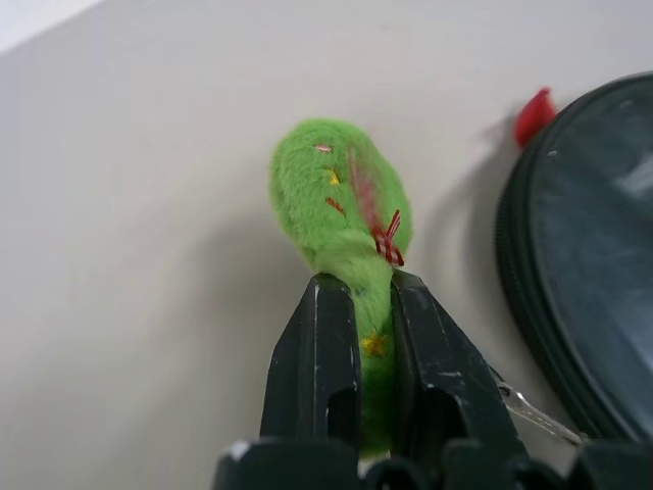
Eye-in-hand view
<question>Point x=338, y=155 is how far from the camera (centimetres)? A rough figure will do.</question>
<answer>about 11 centimetres</answer>
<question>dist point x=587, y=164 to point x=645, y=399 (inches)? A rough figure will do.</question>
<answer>about 3 inches</answer>
